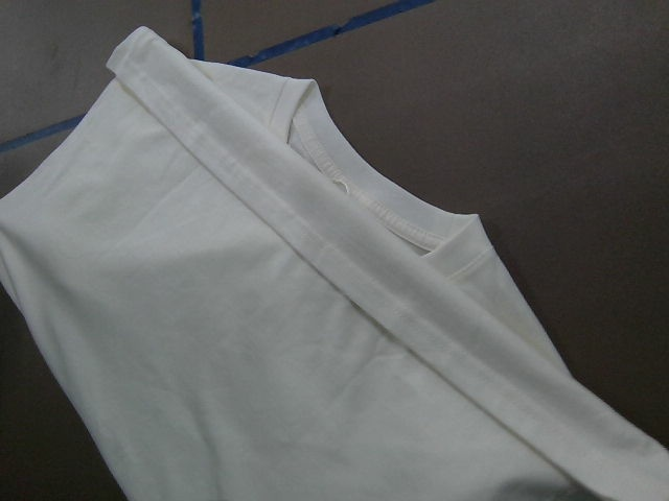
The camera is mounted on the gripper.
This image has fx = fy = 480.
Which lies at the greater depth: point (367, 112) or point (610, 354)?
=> point (367, 112)
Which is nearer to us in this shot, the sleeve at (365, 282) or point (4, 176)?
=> the sleeve at (365, 282)
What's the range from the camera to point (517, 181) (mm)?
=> 301mm
